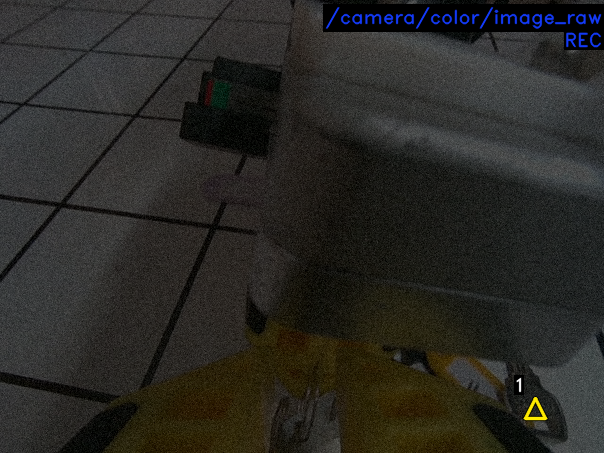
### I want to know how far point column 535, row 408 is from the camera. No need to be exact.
0.15 metres.

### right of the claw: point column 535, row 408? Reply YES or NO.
YES.

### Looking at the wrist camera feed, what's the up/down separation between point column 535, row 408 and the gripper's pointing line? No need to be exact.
0.06 metres down.

